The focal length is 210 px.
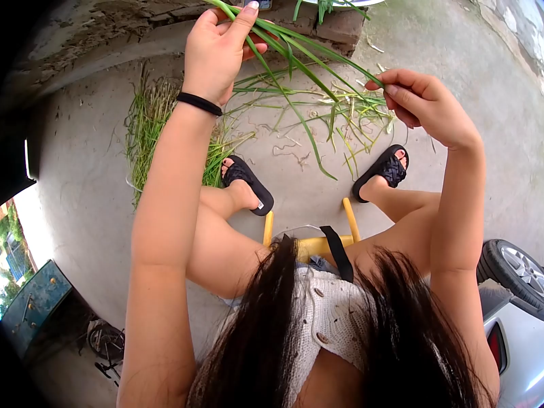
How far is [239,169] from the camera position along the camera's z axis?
0.70 meters

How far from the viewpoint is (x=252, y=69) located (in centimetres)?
61.1

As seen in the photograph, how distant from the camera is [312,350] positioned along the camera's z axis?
0.18 meters

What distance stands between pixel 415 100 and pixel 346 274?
0.34 metres

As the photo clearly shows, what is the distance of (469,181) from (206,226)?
14.69 inches

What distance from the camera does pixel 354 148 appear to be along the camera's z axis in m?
0.66

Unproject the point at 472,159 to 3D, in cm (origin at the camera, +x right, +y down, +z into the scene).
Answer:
(21.2, -4.9, 14.0)

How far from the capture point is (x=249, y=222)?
2.704 ft

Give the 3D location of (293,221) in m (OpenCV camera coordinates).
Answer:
(0.083, 0.069, 0.801)

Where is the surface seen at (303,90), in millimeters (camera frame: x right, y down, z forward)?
(95, -375, 608)

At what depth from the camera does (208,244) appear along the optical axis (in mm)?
318

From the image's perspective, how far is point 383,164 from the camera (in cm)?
60.0

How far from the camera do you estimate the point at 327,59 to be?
21.42 inches

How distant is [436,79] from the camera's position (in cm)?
13.4

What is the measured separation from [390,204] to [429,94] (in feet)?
1.13
